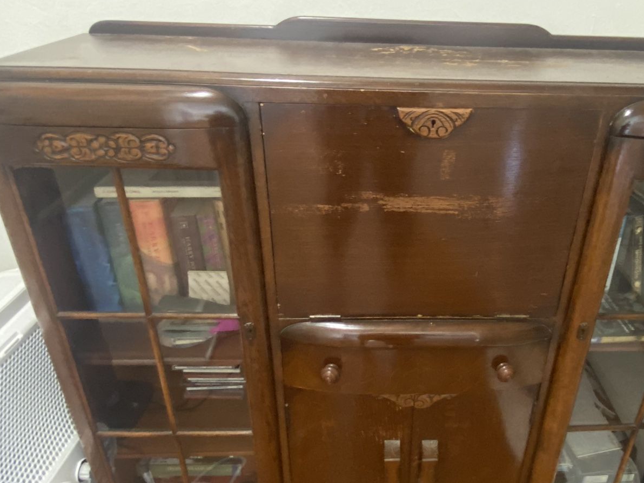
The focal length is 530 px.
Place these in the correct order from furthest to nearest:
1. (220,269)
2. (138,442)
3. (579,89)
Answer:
1. (138,442)
2. (220,269)
3. (579,89)

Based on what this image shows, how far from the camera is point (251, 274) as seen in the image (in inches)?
30.4

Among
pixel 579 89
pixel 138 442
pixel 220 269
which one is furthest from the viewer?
pixel 138 442

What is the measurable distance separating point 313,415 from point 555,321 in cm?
43

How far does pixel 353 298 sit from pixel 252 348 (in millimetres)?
176

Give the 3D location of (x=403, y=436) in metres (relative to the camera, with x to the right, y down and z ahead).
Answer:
(0.14, 0.33, 0.90)

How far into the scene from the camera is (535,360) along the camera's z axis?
0.81 metres

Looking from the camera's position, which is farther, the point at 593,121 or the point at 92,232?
the point at 92,232

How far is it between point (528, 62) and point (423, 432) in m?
0.63

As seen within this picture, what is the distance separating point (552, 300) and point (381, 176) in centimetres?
33

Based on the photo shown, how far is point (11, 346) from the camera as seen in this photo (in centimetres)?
96

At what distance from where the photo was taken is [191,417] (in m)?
0.97

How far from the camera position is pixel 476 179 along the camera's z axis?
27.1 inches

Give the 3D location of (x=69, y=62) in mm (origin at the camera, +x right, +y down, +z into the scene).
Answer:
(-317, -230, 730)

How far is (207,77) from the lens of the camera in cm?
67

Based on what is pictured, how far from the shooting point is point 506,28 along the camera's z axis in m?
0.88

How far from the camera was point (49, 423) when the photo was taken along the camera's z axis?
3.33ft

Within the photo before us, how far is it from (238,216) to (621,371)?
70 cm

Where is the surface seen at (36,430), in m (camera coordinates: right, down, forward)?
(-0.48, 0.32, 0.99)

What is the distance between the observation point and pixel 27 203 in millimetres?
782

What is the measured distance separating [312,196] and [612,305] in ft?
1.72

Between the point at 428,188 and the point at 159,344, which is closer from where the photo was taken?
the point at 428,188

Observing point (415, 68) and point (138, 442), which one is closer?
point (415, 68)
